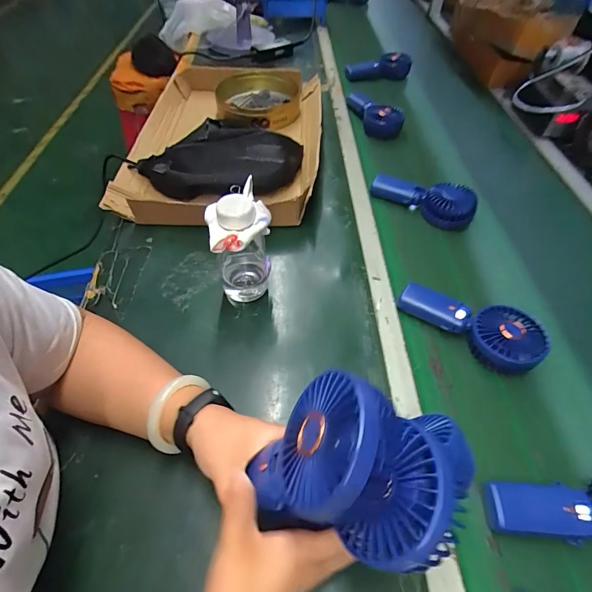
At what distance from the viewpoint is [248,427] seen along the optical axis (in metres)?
0.32

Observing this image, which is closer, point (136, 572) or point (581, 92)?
point (136, 572)

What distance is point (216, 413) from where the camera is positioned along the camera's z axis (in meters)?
0.34

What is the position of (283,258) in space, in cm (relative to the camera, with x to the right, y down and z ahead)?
(-1.9, -5.7, 57.3)

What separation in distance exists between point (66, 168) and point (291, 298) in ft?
5.40

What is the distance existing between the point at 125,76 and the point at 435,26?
3.360 ft

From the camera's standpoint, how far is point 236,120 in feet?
2.48

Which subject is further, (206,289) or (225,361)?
(206,289)

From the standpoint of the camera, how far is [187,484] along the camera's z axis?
373 mm

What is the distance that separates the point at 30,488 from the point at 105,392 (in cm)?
12.7

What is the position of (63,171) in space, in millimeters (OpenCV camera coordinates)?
(-1047, -560, 1676)

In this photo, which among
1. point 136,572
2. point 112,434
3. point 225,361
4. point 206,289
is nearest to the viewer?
point 136,572

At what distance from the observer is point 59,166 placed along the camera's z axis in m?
1.69

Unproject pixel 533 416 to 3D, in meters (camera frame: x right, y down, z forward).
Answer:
(0.288, 0.146, 0.451)

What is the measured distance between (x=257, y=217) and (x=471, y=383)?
34.3 cm

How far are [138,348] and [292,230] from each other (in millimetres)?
313

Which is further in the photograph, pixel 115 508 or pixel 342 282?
pixel 342 282

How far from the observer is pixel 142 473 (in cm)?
38.3

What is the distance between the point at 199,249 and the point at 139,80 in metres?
0.97

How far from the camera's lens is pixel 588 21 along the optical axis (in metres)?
1.06

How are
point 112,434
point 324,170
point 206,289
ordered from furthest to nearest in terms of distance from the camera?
point 324,170, point 206,289, point 112,434

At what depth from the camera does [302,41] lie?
3.396 feet

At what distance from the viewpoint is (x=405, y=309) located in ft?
1.70
